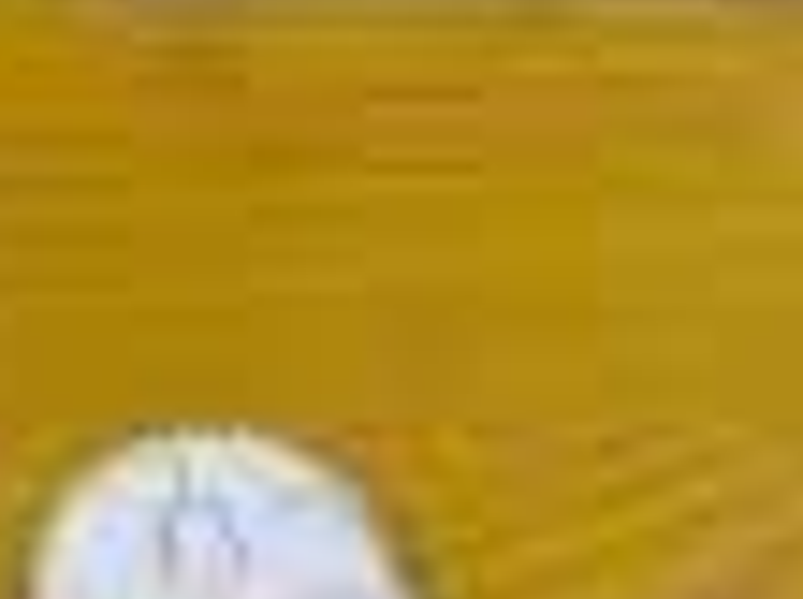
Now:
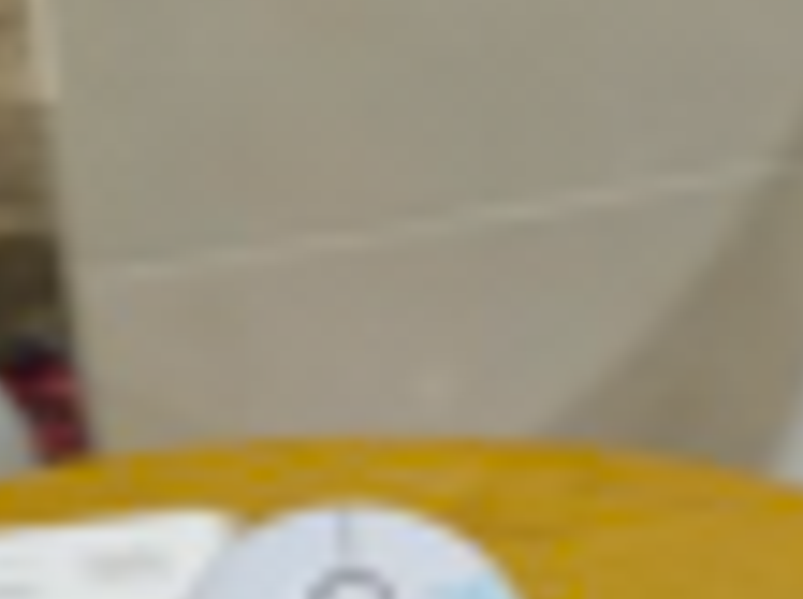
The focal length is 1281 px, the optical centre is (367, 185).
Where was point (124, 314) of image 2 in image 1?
out of view
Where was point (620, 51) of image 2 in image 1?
out of view
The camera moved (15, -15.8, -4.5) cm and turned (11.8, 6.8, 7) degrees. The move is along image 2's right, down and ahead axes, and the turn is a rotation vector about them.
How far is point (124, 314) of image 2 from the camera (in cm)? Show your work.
Same point in image 1: out of view, so can't triangulate
Depth: about 91.4 cm
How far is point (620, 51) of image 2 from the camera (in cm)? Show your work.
Same point in image 1: out of view, so can't triangulate
Depth: about 91.3 cm
